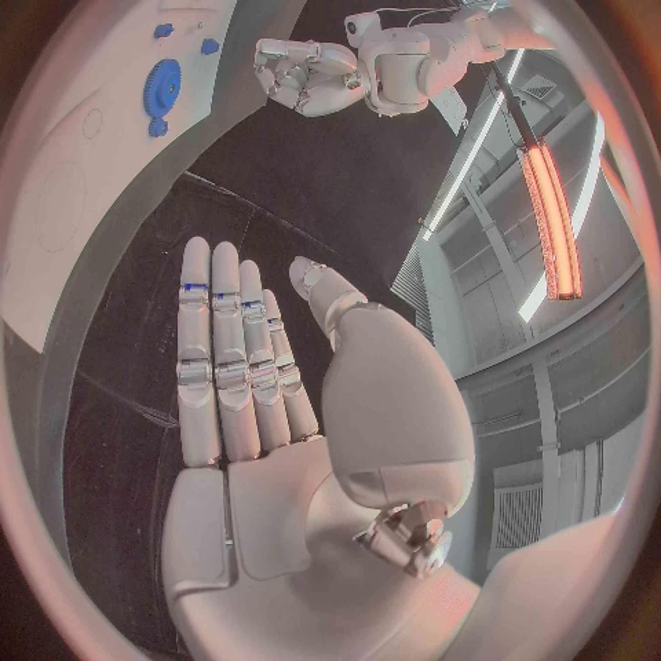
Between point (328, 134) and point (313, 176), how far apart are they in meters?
0.184

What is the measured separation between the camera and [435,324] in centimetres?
165.8

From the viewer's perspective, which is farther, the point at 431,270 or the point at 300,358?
the point at 431,270

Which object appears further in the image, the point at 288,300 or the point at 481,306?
the point at 481,306

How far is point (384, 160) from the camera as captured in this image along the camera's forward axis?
0.769m

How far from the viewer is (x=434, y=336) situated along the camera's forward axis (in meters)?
1.575

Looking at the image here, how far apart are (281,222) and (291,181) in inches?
7.10

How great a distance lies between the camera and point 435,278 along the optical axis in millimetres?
2008

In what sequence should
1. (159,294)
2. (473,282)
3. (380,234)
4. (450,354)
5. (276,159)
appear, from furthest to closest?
(473,282) → (450,354) → (380,234) → (276,159) → (159,294)

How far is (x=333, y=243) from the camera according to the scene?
3.250ft

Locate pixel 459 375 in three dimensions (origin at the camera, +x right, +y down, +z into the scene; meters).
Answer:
(1.429, 0.380, 1.618)

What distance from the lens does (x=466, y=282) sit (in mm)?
2364

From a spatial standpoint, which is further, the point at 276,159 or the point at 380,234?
the point at 380,234

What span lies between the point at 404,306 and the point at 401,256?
26.5cm

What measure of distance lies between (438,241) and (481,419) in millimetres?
2293

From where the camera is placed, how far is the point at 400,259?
110.7cm

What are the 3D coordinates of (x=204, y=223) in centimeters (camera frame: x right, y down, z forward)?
(-54.4, -39.1, 69.6)

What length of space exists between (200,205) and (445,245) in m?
3.438

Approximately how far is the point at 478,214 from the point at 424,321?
5.532ft

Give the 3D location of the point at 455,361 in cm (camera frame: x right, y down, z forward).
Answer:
(143.7, 27.4, 170.9)

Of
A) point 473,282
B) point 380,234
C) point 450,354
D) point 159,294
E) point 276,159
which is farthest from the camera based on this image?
point 473,282

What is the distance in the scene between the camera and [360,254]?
1.046m

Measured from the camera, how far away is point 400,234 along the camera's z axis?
1.016 m
